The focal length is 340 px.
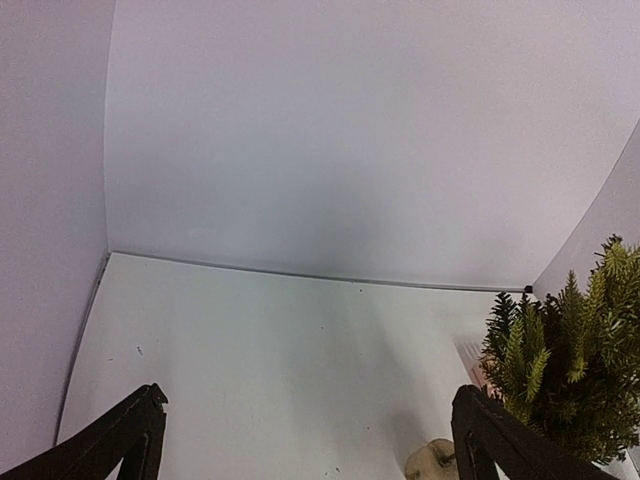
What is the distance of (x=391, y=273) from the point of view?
738 millimetres

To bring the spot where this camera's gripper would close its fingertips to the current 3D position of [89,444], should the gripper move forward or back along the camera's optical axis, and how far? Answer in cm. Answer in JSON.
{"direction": "back", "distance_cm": 3.8}

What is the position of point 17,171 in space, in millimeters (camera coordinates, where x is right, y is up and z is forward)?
(-247, 53, 209)

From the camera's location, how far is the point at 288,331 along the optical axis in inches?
21.40

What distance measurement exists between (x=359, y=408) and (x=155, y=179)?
0.476 metres

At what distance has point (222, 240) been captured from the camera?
0.602 metres

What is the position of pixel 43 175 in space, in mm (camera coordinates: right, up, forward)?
(-263, 58, 261)

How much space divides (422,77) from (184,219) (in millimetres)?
457

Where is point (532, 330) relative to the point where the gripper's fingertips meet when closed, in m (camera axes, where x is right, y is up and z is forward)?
(0.179, -0.025, 0.135)

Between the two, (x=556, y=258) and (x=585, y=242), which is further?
(x=556, y=258)

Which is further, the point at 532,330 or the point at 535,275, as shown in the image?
the point at 535,275

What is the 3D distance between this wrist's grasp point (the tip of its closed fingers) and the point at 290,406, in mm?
391

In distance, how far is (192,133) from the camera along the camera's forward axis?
18.54 inches

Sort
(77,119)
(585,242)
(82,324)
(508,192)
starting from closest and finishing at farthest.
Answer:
(77,119), (82,324), (508,192), (585,242)

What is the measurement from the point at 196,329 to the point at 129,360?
0.117 meters

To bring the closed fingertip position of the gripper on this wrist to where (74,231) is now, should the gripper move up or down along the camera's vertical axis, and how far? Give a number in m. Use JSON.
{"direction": "up", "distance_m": 0.056}

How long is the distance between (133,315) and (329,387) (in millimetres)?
320

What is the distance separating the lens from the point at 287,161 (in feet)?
1.741

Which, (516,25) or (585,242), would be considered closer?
(516,25)

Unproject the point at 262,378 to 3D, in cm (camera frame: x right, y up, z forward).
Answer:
(-7.0, -20.8, 46.0)

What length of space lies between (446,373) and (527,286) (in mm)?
572

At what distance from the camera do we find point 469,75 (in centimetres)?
48.0

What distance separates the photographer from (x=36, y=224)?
261mm

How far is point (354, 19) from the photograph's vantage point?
407mm

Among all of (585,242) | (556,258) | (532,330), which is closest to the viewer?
(532,330)

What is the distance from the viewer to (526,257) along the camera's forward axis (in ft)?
2.684

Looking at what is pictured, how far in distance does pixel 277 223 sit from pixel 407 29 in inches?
15.27
